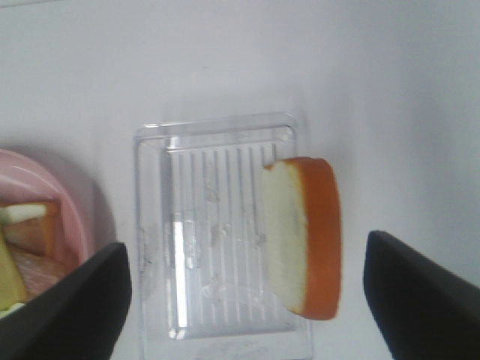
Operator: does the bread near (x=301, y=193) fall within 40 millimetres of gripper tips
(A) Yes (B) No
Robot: B
